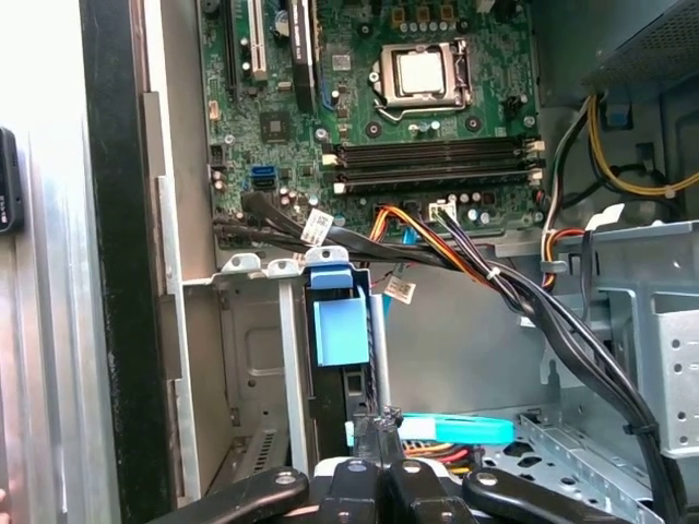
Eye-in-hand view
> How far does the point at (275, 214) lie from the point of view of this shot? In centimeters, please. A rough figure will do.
approximately 26 cm
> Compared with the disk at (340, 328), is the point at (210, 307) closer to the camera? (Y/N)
N
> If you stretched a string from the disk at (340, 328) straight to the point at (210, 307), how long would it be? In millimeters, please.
approximately 151 mm
